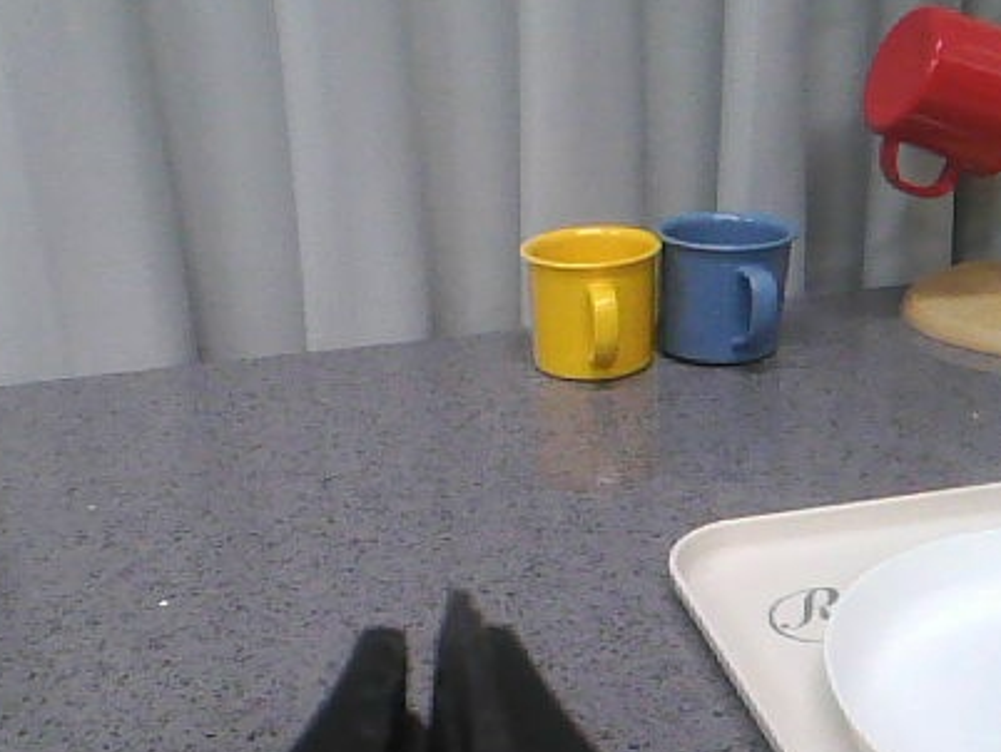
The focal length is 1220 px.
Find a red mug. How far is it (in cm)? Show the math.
Position in the image: (964, 90)
Endpoints: (934, 194), (980, 21)
Size in the image = sqrt((980 - 934)^2 + (194 - 21)^2) = 179 px
Real size: about 9.2 cm
Depth = focal length * real size / size in the image = 1220 * 9.2 / 179 = 62.7 cm
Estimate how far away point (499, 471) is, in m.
0.576
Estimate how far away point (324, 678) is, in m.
0.427
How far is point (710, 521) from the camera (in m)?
0.515
